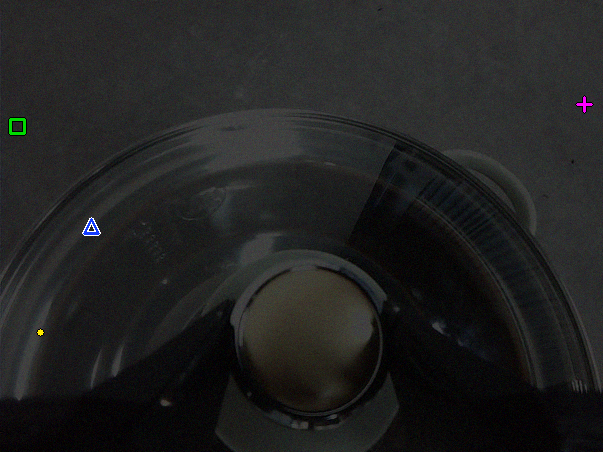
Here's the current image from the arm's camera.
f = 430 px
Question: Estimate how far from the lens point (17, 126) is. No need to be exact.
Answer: 360 mm

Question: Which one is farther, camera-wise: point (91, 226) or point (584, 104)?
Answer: Point (584, 104)

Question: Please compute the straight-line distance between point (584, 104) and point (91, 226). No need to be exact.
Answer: 460 mm

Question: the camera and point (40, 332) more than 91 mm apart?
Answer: Yes

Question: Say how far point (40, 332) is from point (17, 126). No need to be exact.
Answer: 267 mm

